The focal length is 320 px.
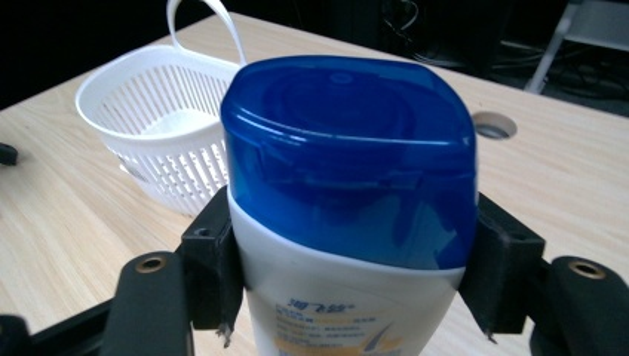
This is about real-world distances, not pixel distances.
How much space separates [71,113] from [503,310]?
1.719ft

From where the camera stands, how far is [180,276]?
6.2cm

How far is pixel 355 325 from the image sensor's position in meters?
0.072

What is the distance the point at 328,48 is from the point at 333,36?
1.071 m

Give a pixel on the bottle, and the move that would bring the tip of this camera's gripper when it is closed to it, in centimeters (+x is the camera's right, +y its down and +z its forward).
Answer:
(349, 223), offset (-0.2, 0.2, -5.2)

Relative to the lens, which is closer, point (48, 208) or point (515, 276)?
point (515, 276)

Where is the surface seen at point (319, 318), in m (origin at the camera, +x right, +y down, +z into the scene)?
(0.001, 0.031, 0.072)

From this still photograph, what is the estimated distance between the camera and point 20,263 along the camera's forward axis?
0.276m

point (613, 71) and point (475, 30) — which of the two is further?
point (613, 71)

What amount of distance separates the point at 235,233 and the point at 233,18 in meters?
0.626

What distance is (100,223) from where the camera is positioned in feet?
0.980

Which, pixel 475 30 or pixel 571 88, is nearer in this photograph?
pixel 475 30

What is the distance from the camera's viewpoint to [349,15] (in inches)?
52.91

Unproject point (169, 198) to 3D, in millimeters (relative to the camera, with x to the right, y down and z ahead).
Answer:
(-121, 17, 270)

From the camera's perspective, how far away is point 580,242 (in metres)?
0.250

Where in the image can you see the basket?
(159, 134)

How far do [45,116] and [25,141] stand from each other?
5.0cm

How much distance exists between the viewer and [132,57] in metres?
0.304

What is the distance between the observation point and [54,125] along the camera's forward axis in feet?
1.353
